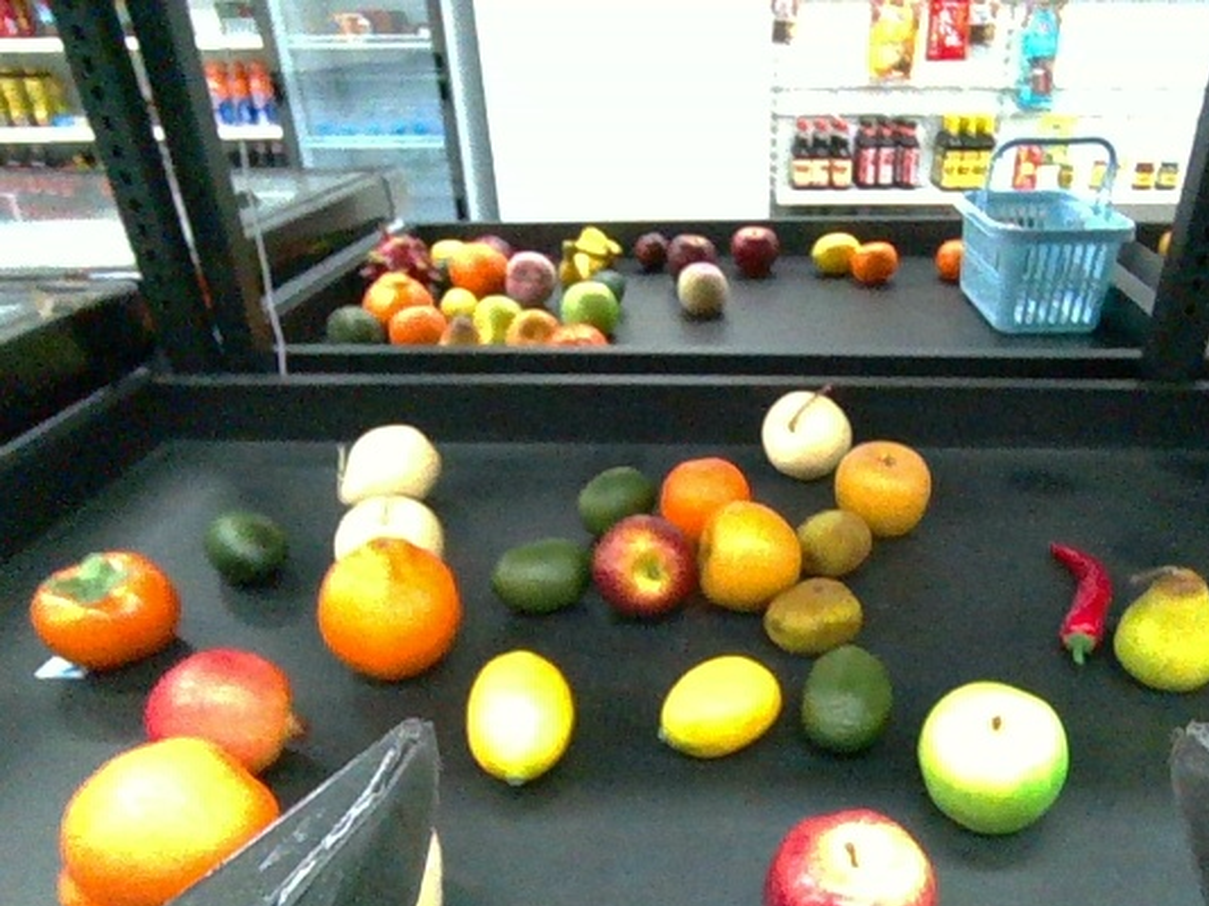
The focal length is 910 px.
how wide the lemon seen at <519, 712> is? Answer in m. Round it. 0.07
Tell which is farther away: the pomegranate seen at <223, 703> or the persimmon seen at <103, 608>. persimmon
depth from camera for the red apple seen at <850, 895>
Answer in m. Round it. 0.45
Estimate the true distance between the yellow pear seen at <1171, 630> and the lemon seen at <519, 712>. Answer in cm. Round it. 46
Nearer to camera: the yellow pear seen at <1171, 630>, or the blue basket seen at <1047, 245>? yellow pear
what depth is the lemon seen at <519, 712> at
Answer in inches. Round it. 23
